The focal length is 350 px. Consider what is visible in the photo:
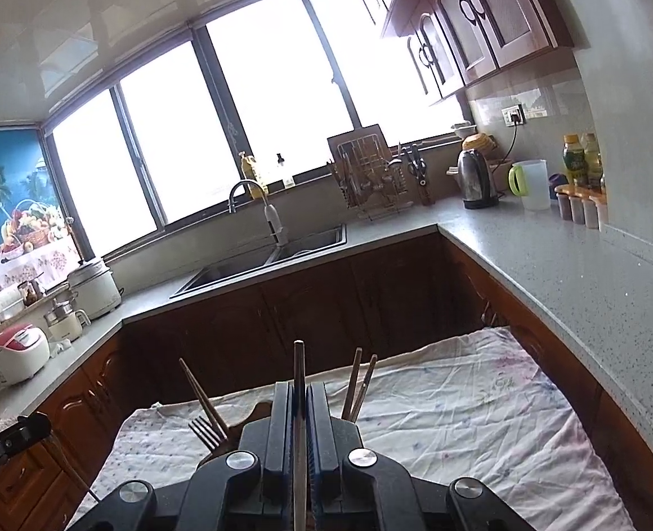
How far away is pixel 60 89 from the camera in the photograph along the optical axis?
1.58 m

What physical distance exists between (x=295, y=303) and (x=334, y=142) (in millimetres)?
818

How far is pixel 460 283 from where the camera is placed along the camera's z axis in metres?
1.11

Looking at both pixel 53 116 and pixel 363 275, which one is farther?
pixel 53 116

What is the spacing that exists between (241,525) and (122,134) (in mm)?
2405

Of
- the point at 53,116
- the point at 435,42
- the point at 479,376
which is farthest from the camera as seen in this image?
the point at 53,116

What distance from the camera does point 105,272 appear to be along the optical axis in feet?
5.44

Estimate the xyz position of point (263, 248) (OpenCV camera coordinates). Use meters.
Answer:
(-0.326, -0.093, 1.795)

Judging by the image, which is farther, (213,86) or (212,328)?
(213,86)

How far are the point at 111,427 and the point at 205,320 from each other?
2.051ft

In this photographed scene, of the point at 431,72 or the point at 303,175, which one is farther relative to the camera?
the point at 303,175

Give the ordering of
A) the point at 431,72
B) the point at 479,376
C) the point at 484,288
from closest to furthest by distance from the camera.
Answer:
the point at 479,376 < the point at 484,288 < the point at 431,72

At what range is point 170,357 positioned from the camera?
1.43 meters

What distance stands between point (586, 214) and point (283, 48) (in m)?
1.75

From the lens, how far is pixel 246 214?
180.3 centimetres

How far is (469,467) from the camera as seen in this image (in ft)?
1.10

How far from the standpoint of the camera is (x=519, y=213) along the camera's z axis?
1.03 m

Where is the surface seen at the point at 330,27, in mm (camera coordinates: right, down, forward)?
(56, -1393, 1681)

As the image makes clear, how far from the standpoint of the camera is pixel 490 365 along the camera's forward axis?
489mm

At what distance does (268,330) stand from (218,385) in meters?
0.39

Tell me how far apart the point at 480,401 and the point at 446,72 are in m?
1.31

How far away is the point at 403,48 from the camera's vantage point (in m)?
1.58

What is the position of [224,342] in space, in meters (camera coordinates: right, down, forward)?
(-0.428, 0.321, 1.399)
